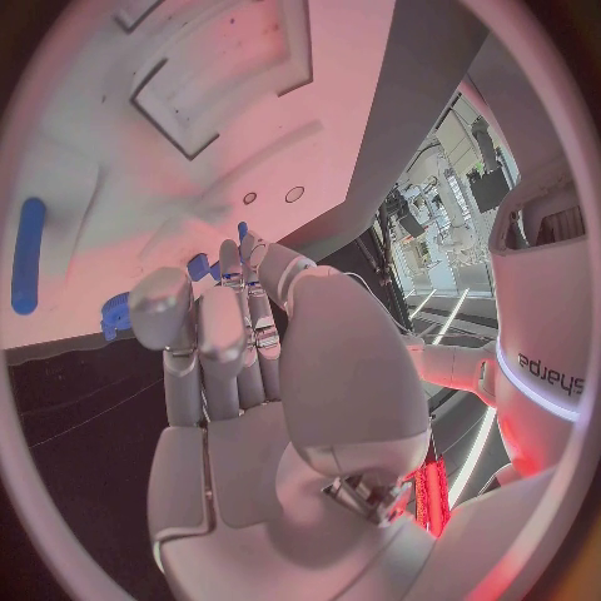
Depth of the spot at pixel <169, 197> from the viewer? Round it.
about 9 cm
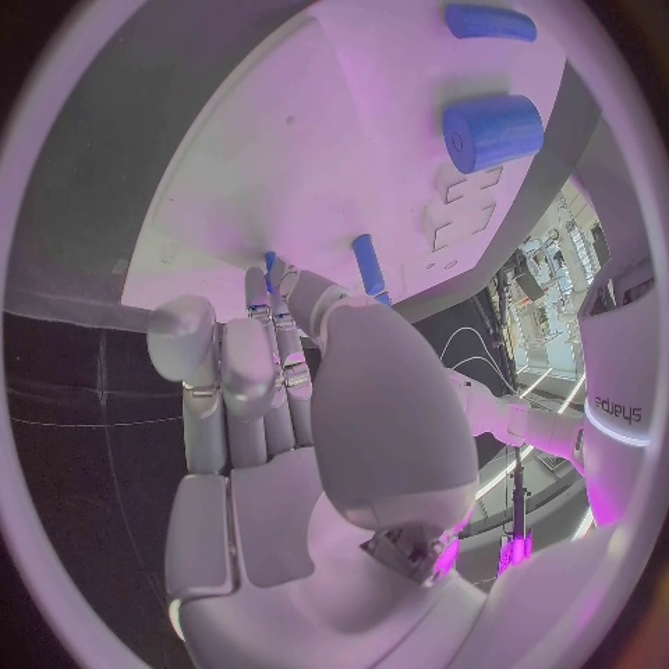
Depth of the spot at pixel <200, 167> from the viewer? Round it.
about 7 cm
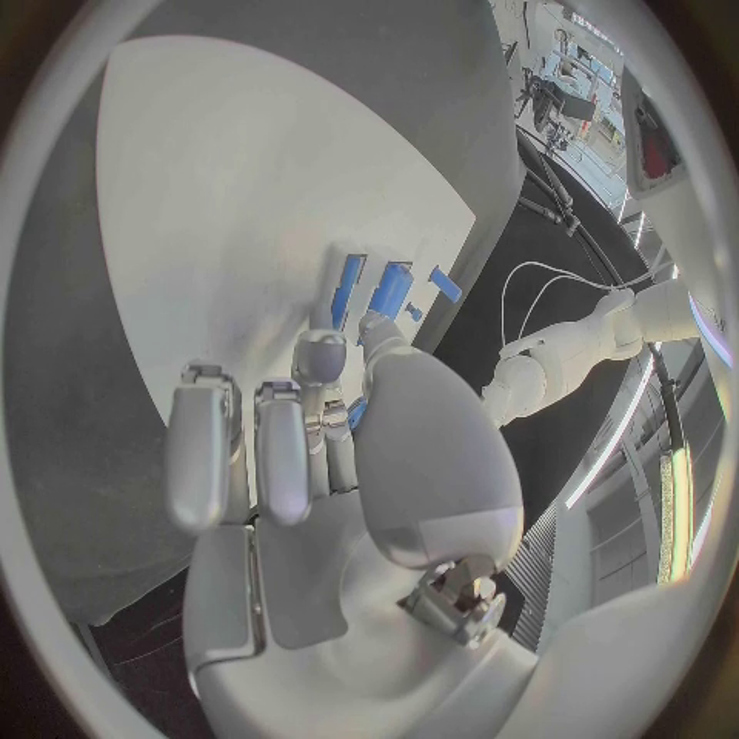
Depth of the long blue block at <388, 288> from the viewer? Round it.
about 15 cm
